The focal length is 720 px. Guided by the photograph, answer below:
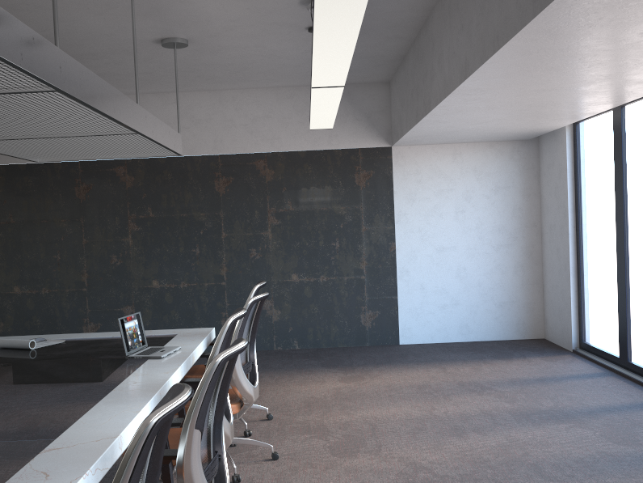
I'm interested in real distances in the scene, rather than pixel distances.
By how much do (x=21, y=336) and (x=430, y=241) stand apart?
514 cm

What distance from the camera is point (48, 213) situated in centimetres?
912

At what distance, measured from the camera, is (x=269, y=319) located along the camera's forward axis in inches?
363

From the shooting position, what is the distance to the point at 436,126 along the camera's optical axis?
7398 mm

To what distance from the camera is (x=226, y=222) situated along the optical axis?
917 centimetres

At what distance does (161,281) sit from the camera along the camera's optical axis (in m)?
9.17

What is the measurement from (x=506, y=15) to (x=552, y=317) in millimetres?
5755

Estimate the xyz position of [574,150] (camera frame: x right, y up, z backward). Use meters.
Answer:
(2.86, 1.03, -8.22)

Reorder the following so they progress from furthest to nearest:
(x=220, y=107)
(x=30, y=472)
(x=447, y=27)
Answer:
1. (x=220, y=107)
2. (x=447, y=27)
3. (x=30, y=472)

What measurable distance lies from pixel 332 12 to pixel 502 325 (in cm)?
707

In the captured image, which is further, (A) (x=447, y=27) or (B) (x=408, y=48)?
(B) (x=408, y=48)

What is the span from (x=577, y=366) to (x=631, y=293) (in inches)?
40.7

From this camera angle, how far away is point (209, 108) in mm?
9127

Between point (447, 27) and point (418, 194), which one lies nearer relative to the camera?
point (447, 27)

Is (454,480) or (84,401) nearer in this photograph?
(84,401)

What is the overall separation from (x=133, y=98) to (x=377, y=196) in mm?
3355

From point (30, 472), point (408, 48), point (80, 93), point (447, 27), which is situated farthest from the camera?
point (408, 48)

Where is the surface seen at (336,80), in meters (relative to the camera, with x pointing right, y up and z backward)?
(0.09, 0.95, -4.28)

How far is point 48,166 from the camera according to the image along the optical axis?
9104 millimetres

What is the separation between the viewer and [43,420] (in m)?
3.31

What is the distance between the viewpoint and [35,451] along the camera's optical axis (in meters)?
2.83

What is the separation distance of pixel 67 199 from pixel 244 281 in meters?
2.51

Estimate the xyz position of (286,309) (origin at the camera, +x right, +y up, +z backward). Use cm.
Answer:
(-45, -88, -921)
